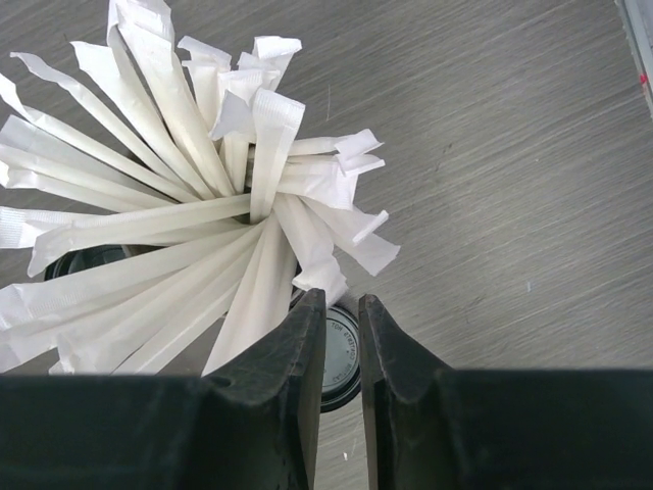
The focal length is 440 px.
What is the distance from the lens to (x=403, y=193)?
363 mm

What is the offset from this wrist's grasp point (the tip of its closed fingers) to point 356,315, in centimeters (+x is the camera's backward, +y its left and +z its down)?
(-23.0, -2.1, 4.1)

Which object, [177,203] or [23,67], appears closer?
[177,203]

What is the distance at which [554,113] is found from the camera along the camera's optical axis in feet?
1.144

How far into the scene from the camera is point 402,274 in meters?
0.375

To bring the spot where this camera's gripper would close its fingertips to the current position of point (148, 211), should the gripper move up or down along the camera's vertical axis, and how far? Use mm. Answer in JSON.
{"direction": "up", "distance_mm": 35}

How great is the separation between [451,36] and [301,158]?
246mm

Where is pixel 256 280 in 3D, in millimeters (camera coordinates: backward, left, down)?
(-209, 32, 17)

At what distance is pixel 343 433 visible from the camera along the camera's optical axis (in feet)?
1.318

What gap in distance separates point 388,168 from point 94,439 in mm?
343

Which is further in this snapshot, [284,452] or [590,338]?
[590,338]

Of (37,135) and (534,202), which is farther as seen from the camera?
(534,202)

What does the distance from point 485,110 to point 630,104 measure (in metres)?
0.120

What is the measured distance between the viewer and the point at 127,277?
195mm

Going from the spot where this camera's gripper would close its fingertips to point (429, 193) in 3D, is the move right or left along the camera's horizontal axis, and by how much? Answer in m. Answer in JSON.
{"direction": "right", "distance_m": 0.080}

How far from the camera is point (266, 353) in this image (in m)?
0.092

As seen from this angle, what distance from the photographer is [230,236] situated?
25.2 centimetres

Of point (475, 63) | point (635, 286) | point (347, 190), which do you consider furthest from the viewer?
point (635, 286)

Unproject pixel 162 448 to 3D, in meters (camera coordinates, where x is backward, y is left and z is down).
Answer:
(-0.032, 0.012, 0.014)

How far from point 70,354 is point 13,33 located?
1.037 ft

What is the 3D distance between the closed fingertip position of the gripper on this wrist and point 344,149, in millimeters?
51

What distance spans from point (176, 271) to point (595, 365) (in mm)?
369

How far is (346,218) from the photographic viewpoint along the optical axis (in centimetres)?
15.9

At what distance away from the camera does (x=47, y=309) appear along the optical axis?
0.166 metres

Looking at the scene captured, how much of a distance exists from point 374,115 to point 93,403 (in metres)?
0.345

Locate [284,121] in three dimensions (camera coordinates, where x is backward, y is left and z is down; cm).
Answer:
(-13.7, 1.3, -3.8)

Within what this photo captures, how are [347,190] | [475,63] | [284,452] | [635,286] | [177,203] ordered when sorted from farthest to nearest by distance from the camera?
[635,286], [475,63], [177,203], [347,190], [284,452]
